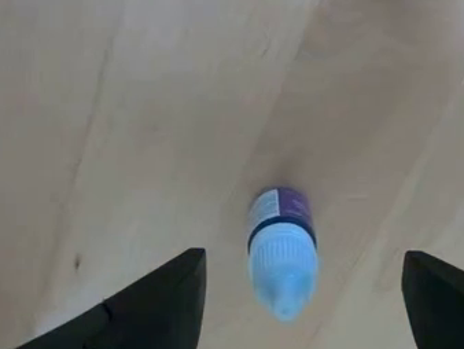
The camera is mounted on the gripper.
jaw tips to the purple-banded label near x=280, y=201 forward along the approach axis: 0.9 in
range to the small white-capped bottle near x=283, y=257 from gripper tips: 0.2 in
